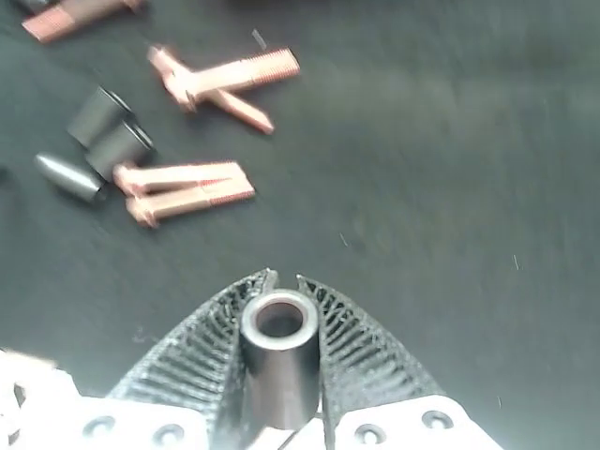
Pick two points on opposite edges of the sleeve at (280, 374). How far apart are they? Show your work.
Actual size ~ 3.6 cm
Edges: (278, 289), (282, 428)
Size in pixels = sqrt((282 - 278)**2 + (428 - 289)**2) = 139 px
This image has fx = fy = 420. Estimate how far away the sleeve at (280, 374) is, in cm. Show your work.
Distance = focal length * actual size / size in pixels = 420 * 3.6 / 139 = 10.9 cm
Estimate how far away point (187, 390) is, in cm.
8.6
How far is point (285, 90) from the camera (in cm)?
26.6
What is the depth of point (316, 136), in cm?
26.7
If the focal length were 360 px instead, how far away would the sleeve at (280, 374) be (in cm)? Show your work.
Distance = focal length * actual size / size in pixels = 360 * 3.6 / 139 = 9.3 cm
